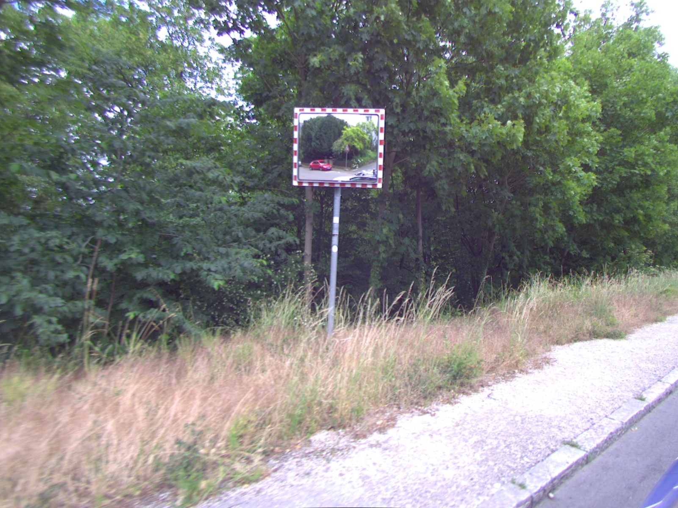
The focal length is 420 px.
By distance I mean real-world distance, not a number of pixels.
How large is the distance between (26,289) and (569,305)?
327 inches

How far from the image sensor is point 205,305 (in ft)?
26.4

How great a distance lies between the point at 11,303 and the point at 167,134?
7.79 feet

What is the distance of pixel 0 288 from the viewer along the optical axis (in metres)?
4.11

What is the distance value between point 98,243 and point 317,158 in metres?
2.98

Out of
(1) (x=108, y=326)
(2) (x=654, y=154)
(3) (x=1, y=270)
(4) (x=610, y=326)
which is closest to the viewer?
(3) (x=1, y=270)

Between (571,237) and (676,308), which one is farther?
(571,237)

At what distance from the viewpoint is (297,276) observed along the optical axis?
896 cm

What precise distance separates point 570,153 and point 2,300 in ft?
40.6

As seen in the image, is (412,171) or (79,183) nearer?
(79,183)

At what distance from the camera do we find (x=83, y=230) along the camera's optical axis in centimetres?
541

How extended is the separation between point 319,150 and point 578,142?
9.33m

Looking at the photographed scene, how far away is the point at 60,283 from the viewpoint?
509cm

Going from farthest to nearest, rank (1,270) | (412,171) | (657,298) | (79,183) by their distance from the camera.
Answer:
(657,298), (412,171), (79,183), (1,270)

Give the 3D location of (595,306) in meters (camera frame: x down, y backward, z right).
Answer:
(1.04, -8.43, 5.24)

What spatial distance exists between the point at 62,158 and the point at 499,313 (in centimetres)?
734

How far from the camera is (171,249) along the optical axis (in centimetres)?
614

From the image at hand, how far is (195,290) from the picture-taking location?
7163 mm

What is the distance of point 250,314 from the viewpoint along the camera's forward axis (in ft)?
27.8

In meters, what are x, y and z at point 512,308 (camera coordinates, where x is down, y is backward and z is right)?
(1.07, -8.50, 3.55)

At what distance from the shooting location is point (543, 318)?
24.6 feet

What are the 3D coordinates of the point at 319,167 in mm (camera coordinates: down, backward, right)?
(-1033, -5201, -240)
